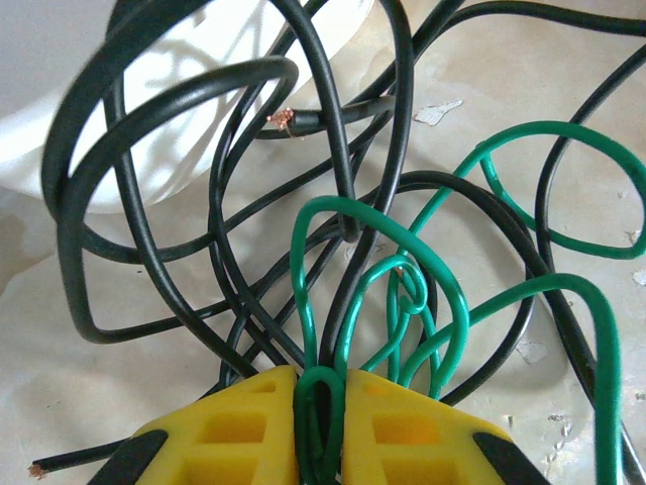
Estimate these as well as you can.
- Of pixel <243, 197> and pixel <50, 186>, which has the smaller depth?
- pixel <50, 186>
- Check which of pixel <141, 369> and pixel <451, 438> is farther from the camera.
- pixel <141, 369>
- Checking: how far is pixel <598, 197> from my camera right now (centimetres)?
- 11.7 centimetres
